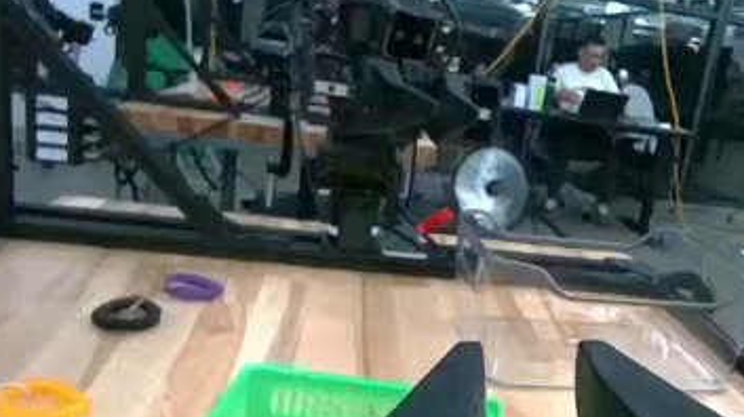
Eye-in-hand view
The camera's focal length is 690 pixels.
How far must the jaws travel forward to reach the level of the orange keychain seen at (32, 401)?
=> Looks like 27.1 centimeters.
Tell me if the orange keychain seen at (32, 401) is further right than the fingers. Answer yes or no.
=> No.
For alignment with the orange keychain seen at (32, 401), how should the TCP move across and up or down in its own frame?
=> Go 28.9 centimeters to the left and 17.7 centimeters down.
